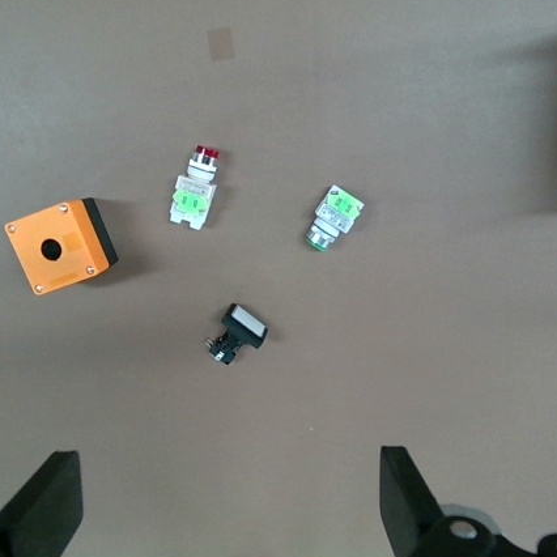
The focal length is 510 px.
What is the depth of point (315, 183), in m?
0.531
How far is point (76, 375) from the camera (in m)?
0.593
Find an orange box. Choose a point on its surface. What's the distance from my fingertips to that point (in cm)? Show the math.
Where the fingertips would meet: at (233, 460), depth ≈ 16.4 cm
Orange box: at (62, 243), depth ≈ 49.5 cm
Ahead = object depth − fingertip depth = 49.5 − 16.4 = 33.1 cm
Right of the fingertips ≈ -18.9 cm
Down from the fingertips ≈ -8.6 cm
Total distance = √(ahead² + right² + down²) = √(33.1² + (-18.9)² + (-8.6)²) = 39.1 cm
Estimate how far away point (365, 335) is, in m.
0.564
